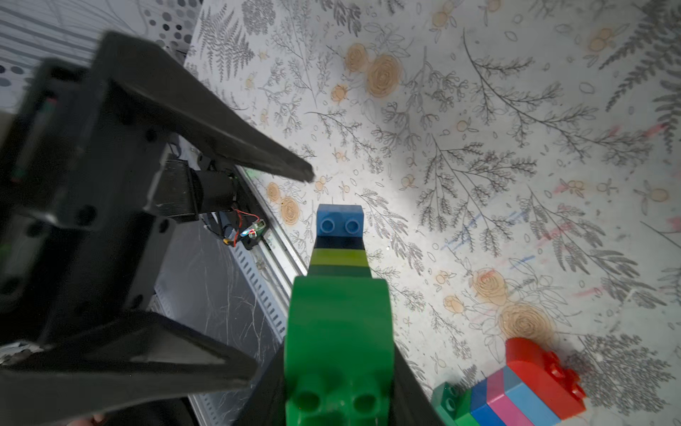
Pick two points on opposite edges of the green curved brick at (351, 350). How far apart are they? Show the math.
Actual span ~ 3.2 cm
Edges: (284, 350), (393, 350)
Span in the image = 393 - 284 = 109 px
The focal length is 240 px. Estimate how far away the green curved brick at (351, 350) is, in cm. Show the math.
Depth = focal length * actual span / span in the image = 240 * 3.2 / 109 = 7.0 cm
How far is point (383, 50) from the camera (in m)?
0.25
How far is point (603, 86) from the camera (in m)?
0.17
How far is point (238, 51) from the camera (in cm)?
37.0
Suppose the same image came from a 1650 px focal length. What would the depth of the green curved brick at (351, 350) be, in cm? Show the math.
Depth = focal length * actual span / span in the image = 1650 * 3.2 / 109 = 48.4 cm
